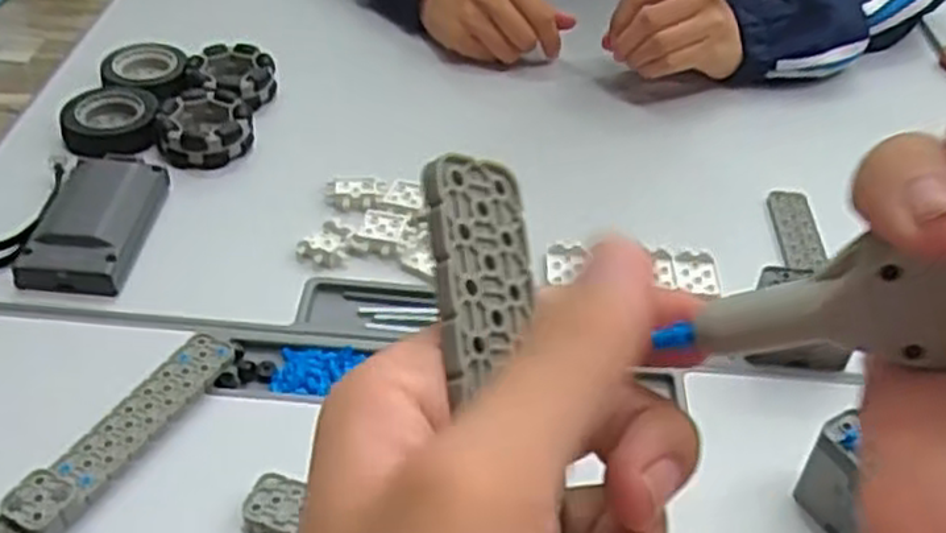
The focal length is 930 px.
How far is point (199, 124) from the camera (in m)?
0.60
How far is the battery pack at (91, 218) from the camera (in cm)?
52.9
